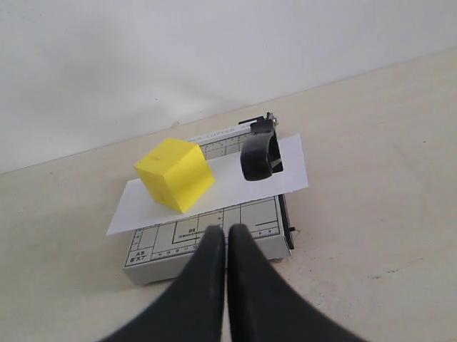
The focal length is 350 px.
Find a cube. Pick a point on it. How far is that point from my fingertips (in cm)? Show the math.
Where the fingertips would meet: at (225, 249), depth ~ 12.0 cm
Cube: at (175, 174), depth ~ 39.4 cm
Ahead = object depth - fingertip depth = 39.4 - 12.0 = 27.4 cm
Right of the fingertips ~ -5.8 cm
Down from the fingertips ~ -1.1 cm
Straight-line distance = sqrt(ahead**2 + right**2 + down**2) = sqrt(27.4**2 + (-5.8)**2 + (-1.1)**2) = 28.0 cm
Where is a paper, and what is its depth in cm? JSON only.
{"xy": [137, 211], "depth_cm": 44.6}
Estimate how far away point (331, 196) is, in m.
0.41
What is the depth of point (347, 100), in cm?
56.4
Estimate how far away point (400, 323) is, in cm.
28.2
